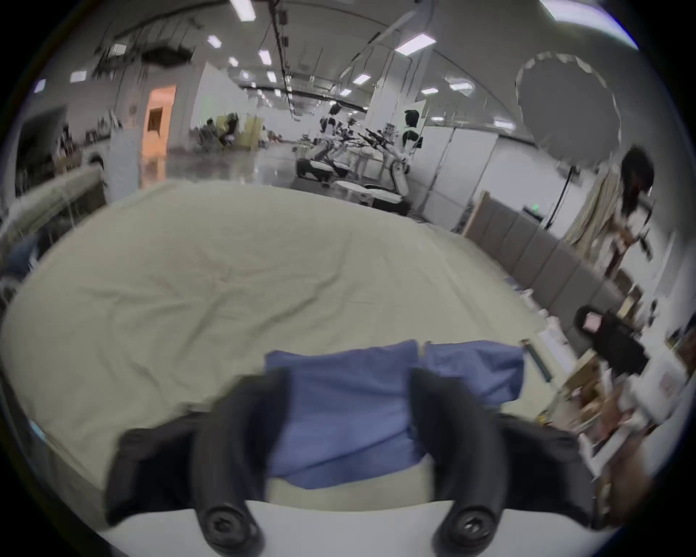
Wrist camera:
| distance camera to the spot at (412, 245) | 77.6 cm |
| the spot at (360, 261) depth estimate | 53.3 cm |
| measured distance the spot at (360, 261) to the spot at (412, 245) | 33.7 cm |
